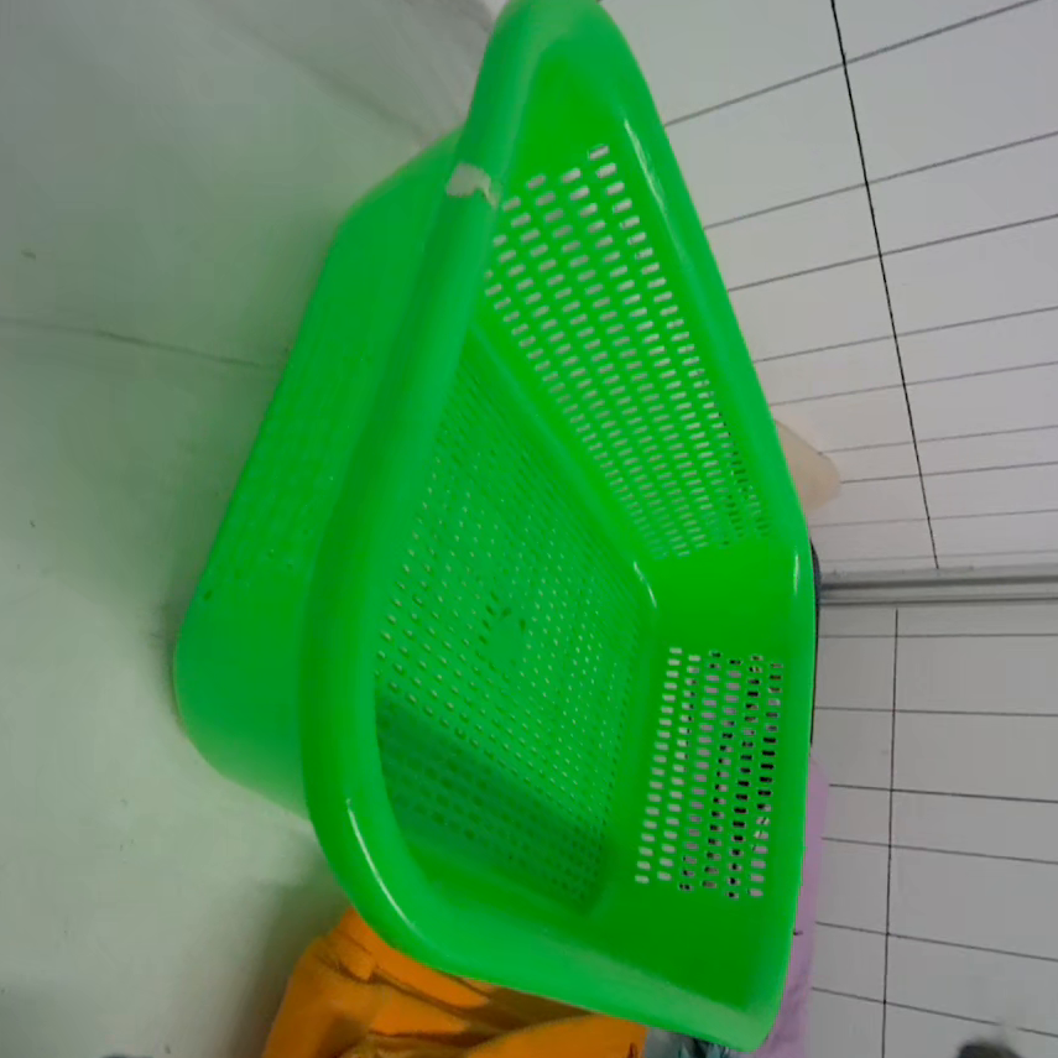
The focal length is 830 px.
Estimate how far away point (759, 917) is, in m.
0.405
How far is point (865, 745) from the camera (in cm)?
91.7
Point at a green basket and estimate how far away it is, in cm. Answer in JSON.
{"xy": [495, 647], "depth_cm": 38.5}
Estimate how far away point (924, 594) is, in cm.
92.7
